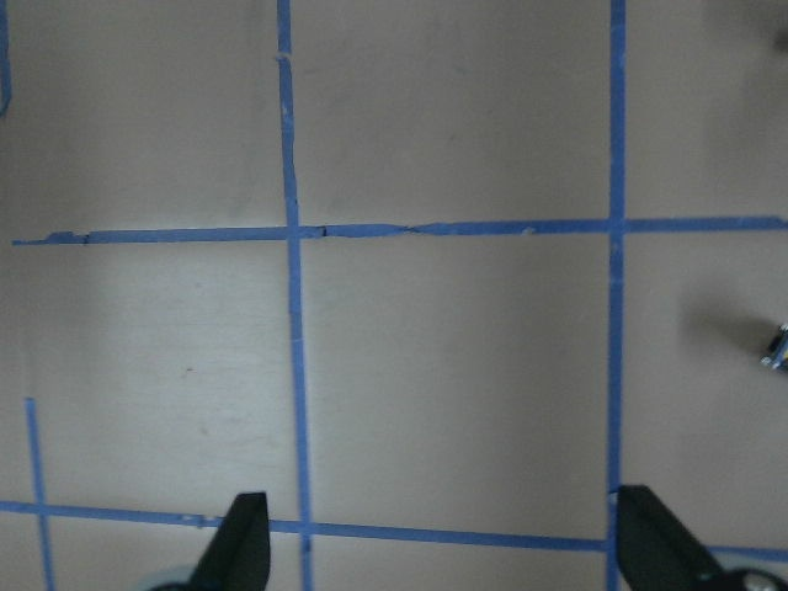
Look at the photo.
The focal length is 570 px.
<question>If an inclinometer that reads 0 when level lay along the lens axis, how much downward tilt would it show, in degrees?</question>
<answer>78 degrees</answer>
